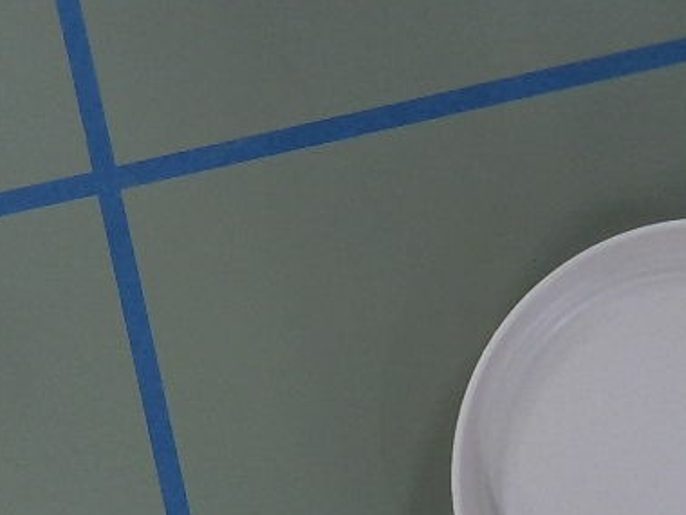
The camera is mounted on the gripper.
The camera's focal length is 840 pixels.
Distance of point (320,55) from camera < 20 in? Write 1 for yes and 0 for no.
1
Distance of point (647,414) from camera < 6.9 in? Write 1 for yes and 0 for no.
0
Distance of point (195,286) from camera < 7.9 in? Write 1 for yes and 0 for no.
0
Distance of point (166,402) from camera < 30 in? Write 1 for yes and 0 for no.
1
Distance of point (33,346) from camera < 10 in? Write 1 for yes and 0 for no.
0
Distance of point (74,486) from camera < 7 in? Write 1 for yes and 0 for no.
0
